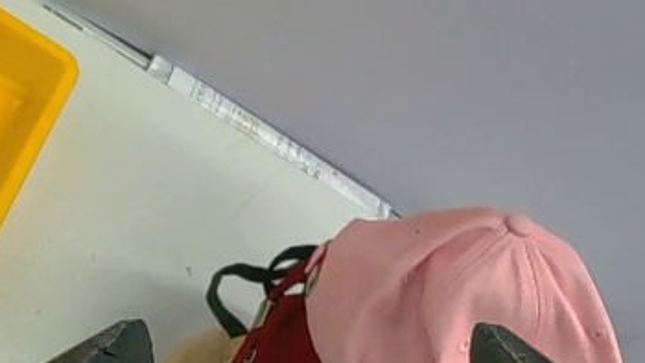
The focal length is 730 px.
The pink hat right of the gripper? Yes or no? yes
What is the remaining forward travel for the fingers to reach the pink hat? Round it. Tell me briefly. Something like 0.15 meters.
